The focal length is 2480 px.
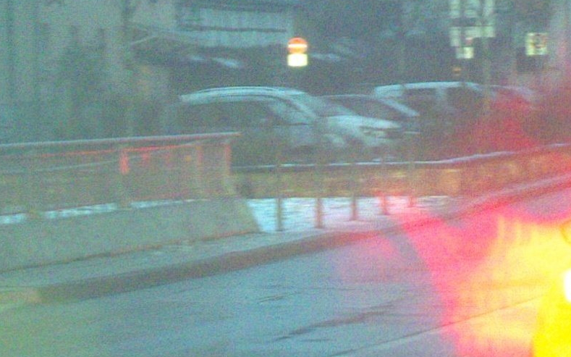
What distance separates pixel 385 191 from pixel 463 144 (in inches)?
57.3

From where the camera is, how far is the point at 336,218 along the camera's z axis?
1153 inches

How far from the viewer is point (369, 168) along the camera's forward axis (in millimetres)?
35342

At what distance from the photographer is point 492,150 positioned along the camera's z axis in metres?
36.7

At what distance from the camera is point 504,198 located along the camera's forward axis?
34497 millimetres

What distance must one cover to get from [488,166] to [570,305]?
26618 millimetres

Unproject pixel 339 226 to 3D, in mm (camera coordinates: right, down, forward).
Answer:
(636, 562, 29428)

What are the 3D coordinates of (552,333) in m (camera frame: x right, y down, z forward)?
(0.94, 0.54, 8.68)

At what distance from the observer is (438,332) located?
652 inches

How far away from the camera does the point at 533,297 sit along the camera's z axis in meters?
8.70

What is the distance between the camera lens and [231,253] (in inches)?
924

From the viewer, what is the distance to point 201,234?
24070mm

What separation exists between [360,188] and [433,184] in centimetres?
103

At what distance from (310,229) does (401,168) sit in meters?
6.46

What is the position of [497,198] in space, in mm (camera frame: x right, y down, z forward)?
(2935, 284, 34333)

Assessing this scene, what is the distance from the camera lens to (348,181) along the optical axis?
35231 millimetres
